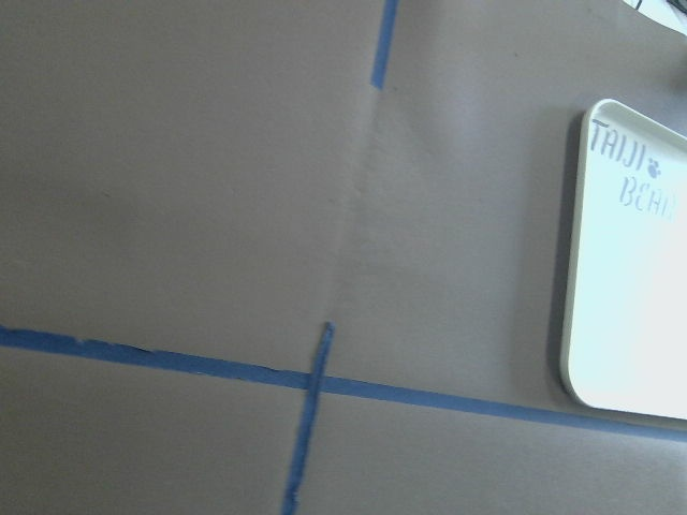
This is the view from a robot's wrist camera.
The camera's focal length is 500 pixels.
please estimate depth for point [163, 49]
11.1 in
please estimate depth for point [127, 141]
10.6 in
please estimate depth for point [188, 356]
10.8 in
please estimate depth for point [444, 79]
14.8 in
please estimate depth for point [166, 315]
10.7 in
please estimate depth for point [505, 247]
15.4 in
